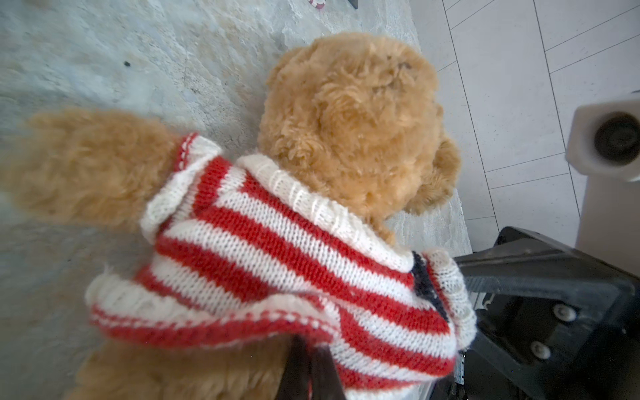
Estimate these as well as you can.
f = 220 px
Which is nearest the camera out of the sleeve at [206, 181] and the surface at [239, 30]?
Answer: the sleeve at [206, 181]
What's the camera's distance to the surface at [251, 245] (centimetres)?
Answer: about 8.4 centimetres
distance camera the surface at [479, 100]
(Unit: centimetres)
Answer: about 48.2 centimetres
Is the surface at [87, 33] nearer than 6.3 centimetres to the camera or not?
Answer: nope
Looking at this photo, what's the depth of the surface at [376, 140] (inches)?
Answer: about 3.9 inches
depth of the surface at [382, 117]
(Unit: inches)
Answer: about 3.8 inches
